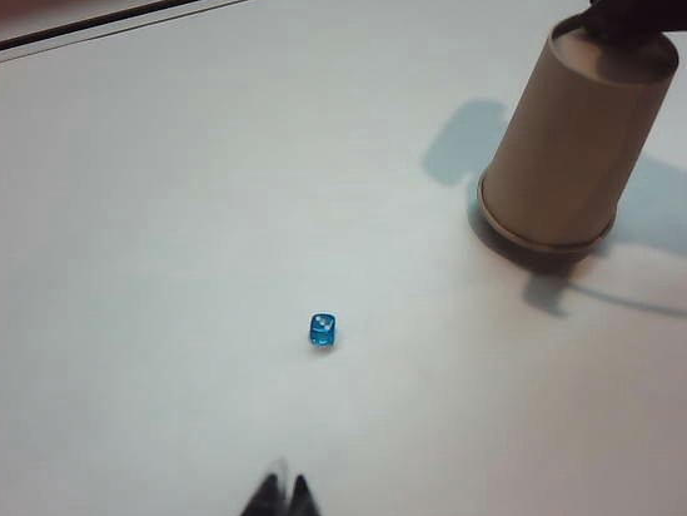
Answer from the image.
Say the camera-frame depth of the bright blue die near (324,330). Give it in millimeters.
I'd say 266 millimeters.
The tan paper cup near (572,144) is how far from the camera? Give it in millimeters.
Looks like 256 millimeters.
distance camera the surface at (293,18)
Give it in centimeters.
Approximately 45.4 centimeters.
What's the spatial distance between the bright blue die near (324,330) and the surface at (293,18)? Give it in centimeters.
Somewhere around 29.3 centimeters.
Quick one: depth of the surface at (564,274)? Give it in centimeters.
Maybe 30.2 centimeters.
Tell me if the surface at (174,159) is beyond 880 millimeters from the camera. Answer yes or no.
No.
